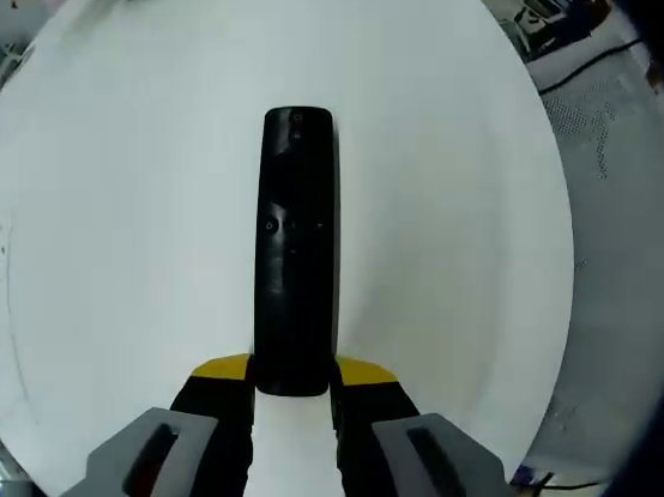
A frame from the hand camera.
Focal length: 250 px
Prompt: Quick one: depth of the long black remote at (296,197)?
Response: about 12.1 centimetres

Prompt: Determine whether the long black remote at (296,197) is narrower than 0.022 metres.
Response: no

